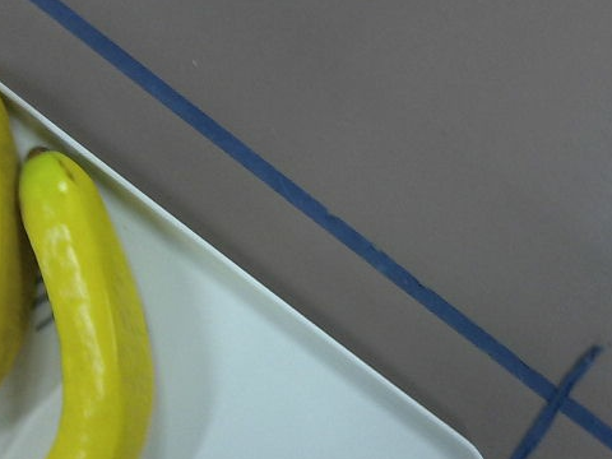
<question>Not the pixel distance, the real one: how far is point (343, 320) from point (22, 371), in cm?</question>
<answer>15.9</answer>
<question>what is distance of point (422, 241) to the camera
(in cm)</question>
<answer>32.4</answer>
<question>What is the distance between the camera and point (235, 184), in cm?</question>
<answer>31.5</answer>
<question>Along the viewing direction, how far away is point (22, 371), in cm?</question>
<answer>29.2</answer>
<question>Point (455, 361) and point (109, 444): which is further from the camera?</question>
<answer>point (455, 361)</answer>
